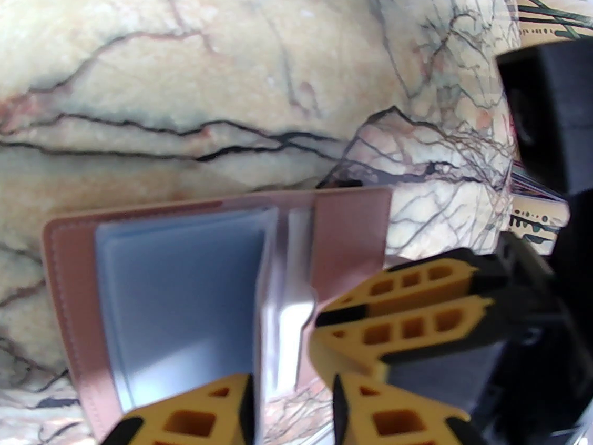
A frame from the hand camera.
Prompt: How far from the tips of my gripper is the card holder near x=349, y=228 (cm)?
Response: Approximately 8.6 centimetres.

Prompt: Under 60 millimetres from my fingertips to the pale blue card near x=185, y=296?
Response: yes

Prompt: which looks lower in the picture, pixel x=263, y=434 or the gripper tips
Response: Pixel x=263, y=434.

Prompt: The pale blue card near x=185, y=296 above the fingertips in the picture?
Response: Yes.

